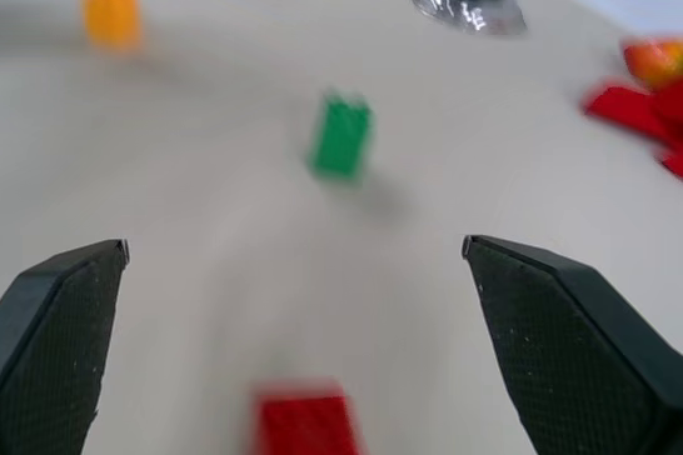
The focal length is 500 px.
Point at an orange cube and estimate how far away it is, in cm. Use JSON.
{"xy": [111, 9], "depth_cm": 35.8}
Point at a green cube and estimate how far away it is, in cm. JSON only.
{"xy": [345, 126], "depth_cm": 29.1}
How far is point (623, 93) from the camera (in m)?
0.458
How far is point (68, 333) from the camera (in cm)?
7.3
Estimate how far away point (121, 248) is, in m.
0.101
